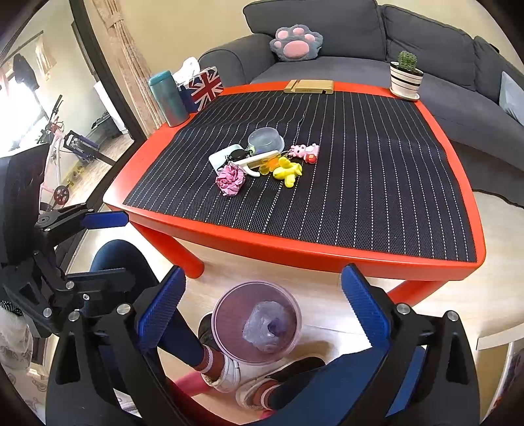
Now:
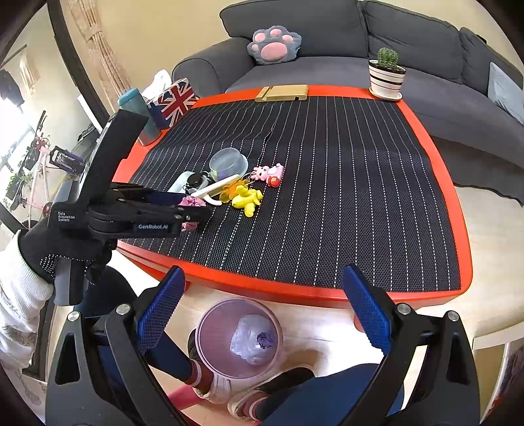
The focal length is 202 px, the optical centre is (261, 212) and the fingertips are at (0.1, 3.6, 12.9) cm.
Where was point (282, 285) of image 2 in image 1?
[324, 247]
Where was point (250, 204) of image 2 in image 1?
[291, 175]
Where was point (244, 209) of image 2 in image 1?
[285, 180]
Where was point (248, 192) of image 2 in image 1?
[289, 164]
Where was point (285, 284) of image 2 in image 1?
[327, 246]
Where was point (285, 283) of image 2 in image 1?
[327, 245]
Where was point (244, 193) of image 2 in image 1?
[286, 164]
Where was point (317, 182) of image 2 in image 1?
[350, 161]
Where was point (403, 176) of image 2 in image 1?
[423, 163]
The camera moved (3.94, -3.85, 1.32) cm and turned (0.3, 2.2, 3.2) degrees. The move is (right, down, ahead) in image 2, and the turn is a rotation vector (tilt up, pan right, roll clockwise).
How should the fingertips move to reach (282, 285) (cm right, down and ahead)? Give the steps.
In image 1: (324, 247)
Lens distortion: small
Without the rotation = (324, 247) rotated by (-0.3, -2.2, -3.2) degrees = (317, 244)
Shift in y = 244 − 285 = -41 px
Pixels from centre = 244 − 212 = 32 px
Depth = (focal length × move down − pixels from centre × move ahead) / shift = (202 × (-3.85) − 32 × 1.32) / (-41) = (-777.7 − 42.24) / (-41) = -819.94 / (-41) = 20.0 cm
Right of the camera ≈ 2.1 cm
Down from the camera ≈ 7.6 cm
Offset = (right, down, depth) − fingertips = (2.1, 7.6, 20.0) − (0.1, 3.6, 12.9) = (2.0, 4.0, 7.1) cm
Between the fingers? no
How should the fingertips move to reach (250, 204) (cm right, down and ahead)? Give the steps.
In image 1: (291, 175)
Lens distortion: small
Without the rotation = (291, 175) rotated by (-0.3, -2.2, -3.2) degrees = (281, 175)
Shift in x = 281 − 250 = 31 px
Pixels from centre = 281 − 261 = 20 px
Depth = (focal length × move right − pixels from centre × move ahead) / shift = (202 × 3.94 − 20 × 1.32) / 31 = (795.88 − 26.4) / 31 = 769.48 / 31 = 24.8 cm
Right of the camera = (x − centre x) × depth / focal length = (250 − 261) × 24.8 / 202 = -1.4 cm
Down from the camera = (y − centre y) × depth / focal length = (204 − 212) × 24.8 / 202 = -1.0 cm
Offset = (right, down, depth) − fingertips = (-1.4, -1.0, 24.8) − (0.1, 3.6, 12.9) = (-1.5, -4.6, 11.9) cm
Between the fingers? no
